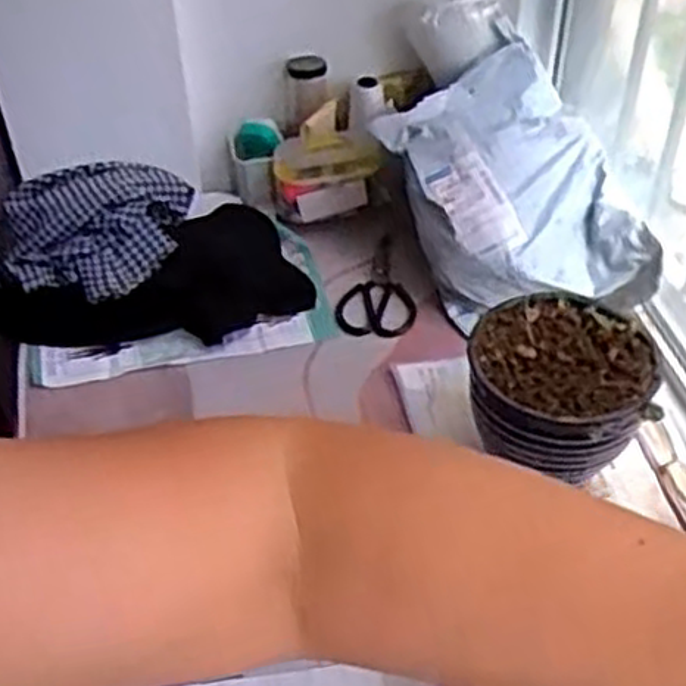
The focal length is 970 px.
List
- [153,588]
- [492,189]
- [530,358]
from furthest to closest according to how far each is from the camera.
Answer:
[492,189] → [530,358] → [153,588]

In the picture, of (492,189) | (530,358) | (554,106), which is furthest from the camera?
(554,106)

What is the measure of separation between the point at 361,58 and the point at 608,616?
1.20 metres

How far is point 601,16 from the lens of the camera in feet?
4.33

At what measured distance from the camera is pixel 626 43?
132.2 cm

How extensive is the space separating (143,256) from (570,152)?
1.813ft

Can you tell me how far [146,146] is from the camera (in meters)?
1.40

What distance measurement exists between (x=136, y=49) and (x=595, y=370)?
2.349ft

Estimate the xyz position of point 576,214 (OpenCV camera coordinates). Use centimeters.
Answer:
(28.6, -15.7, 121.6)

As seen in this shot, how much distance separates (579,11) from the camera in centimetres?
133.1

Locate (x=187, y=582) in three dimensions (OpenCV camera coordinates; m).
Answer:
(-0.047, 0.073, 0.289)

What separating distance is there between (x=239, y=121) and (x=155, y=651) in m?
1.14

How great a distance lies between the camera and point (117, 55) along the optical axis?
1270 mm

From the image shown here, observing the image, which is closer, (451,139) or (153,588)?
(153,588)

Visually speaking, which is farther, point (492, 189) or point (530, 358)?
point (492, 189)

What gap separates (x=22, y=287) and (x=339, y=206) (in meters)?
0.43

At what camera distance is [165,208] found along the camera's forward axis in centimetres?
129.5

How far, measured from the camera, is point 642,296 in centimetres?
118.4

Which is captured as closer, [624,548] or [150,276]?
[624,548]

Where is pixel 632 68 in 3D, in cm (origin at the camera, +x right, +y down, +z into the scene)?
(38.2, -36.2, 132.8)

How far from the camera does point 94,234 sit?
1242 mm

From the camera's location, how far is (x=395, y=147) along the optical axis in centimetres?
121.4

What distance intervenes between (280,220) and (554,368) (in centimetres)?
53.7
